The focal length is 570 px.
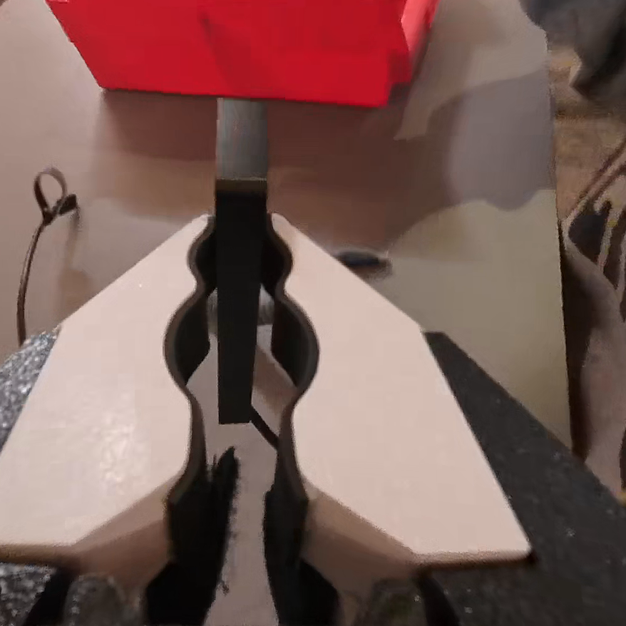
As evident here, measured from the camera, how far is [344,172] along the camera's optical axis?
416 mm

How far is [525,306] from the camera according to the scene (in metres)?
0.35

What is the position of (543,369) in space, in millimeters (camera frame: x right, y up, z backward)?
(118, -28, -324)

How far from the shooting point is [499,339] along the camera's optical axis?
33.6 cm

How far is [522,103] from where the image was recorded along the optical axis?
43.9 centimetres

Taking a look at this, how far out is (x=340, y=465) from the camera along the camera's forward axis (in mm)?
75

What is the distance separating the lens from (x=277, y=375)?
333 millimetres

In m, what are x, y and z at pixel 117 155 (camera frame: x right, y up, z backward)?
(-0.164, 0.131, -0.451)

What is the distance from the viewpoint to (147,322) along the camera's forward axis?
95 millimetres

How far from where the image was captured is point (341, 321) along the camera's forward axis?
10.0 cm

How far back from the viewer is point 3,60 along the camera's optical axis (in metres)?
0.55

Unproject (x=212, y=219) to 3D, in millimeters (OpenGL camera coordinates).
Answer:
(-23, 21, -123)
